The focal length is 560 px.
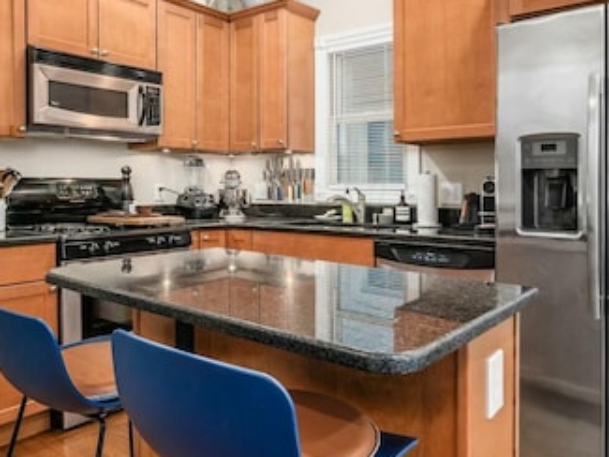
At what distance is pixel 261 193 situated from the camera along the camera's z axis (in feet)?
14.3

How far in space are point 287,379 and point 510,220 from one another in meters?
1.31

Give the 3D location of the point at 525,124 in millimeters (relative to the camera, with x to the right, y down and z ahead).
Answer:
(904, -429, 2241)

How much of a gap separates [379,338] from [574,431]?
1645 mm

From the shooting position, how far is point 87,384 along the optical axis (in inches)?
54.6

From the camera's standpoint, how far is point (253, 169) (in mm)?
4425

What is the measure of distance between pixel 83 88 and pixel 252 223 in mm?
1270

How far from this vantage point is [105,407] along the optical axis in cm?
131

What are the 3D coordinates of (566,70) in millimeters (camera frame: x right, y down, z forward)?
(1023, -621, 2126)

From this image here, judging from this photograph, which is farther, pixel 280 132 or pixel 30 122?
pixel 280 132

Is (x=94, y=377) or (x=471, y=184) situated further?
(x=471, y=184)

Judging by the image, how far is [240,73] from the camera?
4.06 metres

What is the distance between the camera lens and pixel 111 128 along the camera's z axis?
131 inches

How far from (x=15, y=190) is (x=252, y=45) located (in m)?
1.85

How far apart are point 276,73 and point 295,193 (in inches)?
34.7

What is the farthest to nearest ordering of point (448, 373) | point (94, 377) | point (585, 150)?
point (585, 150) > point (94, 377) > point (448, 373)

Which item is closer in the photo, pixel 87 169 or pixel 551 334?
pixel 551 334

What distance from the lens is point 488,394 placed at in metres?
1.23

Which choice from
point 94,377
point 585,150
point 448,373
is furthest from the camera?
point 585,150

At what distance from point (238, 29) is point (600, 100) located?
274 centimetres

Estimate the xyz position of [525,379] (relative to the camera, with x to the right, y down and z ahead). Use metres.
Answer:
(0.90, 0.61, 2.28)

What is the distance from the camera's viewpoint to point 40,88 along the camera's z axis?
2946 millimetres

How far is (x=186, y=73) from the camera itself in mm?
3824
